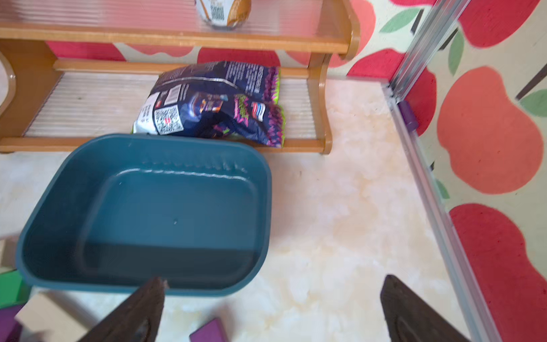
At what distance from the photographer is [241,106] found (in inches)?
12.09

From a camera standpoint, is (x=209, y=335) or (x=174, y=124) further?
(x=174, y=124)

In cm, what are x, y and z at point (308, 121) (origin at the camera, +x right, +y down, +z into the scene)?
(6.4, -8.4, 40.5)

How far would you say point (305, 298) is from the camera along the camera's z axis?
0.275 metres

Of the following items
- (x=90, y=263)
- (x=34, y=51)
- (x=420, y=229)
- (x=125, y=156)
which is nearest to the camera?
(x=90, y=263)

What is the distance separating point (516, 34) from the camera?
0.298 metres

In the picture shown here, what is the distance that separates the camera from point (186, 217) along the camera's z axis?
305 mm

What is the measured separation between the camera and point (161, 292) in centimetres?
9.7

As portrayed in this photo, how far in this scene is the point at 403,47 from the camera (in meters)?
0.456

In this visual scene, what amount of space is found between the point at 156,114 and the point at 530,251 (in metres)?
0.501

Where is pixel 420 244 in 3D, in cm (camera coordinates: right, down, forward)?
(20.2, 9.4, 31.7)

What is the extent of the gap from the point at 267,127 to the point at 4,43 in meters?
0.403

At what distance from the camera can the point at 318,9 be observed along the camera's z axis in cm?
29.1

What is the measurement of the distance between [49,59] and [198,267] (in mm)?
436

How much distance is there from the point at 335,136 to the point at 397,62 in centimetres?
24.2

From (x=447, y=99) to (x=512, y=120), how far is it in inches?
4.48

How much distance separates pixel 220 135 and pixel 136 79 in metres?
0.235

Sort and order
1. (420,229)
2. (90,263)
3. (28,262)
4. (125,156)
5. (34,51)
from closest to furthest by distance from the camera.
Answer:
(28,262), (90,263), (125,156), (420,229), (34,51)

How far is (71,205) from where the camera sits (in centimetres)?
26.9

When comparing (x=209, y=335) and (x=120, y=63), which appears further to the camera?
(x=120, y=63)

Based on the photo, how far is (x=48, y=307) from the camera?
23.8cm

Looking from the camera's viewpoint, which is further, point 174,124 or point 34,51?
point 34,51

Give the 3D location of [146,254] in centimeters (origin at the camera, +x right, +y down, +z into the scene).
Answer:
(-15.7, 9.5, 27.9)
